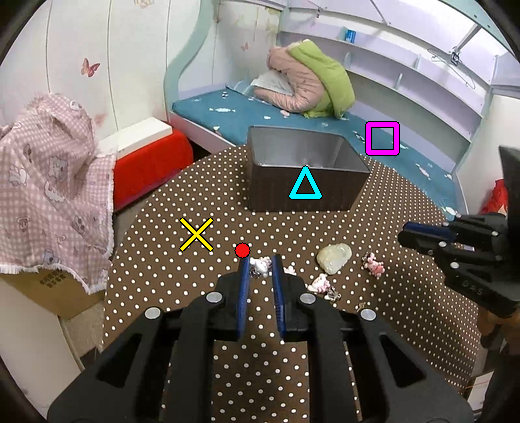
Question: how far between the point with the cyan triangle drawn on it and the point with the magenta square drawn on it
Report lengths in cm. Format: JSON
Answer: {"estimate_cm": 140.3}

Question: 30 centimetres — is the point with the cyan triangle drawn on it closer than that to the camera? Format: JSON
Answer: {"estimate": true}

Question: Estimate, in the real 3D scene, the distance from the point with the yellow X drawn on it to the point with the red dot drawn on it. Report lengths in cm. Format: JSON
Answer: {"estimate_cm": 5.4}

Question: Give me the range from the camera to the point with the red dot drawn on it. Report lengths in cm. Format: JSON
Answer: {"estimate_cm": 20.3}

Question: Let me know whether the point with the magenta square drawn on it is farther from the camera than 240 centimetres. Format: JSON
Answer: {"estimate": false}

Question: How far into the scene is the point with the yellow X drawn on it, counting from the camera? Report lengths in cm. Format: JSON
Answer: {"estimate_cm": 20.9}

